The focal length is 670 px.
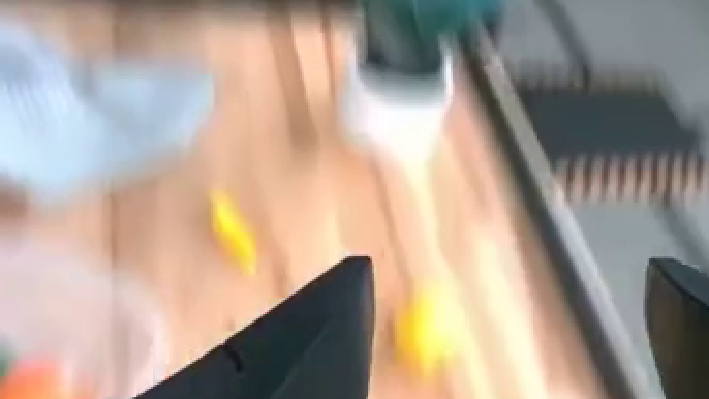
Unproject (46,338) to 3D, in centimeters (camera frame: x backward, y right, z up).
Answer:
(-46.4, -19.2, -8.7)

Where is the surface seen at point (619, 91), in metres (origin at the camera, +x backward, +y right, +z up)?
(-2.223, 0.922, 0.374)

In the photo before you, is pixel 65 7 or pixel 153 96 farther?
pixel 65 7

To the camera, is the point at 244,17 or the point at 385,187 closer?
the point at 385,187

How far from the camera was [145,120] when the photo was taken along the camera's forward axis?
57.7 centimetres

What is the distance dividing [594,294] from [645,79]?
2103mm

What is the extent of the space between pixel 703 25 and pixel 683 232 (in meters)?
1.298

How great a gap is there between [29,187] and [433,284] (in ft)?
0.998

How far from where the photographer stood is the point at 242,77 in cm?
65.3

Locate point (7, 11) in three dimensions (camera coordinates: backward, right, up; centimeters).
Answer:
(-63.8, -30.1, 16.7)

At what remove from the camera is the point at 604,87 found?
2229mm

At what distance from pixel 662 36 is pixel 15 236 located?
268.9cm

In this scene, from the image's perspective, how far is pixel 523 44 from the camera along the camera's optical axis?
2.406m

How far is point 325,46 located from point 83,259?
32.6cm

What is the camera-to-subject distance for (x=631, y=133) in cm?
208.8

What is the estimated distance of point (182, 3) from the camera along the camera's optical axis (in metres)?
0.699

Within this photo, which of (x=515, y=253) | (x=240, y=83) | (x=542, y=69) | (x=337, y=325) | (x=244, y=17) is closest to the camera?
(x=337, y=325)

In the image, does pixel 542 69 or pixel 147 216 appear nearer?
pixel 147 216

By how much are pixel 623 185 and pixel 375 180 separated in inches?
61.21

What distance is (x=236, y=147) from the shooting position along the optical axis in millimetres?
598

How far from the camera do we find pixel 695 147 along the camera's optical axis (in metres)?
2.194

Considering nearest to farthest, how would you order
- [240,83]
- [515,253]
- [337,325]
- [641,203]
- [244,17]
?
[337,325] → [515,253] → [240,83] → [244,17] → [641,203]

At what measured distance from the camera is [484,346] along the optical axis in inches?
20.72
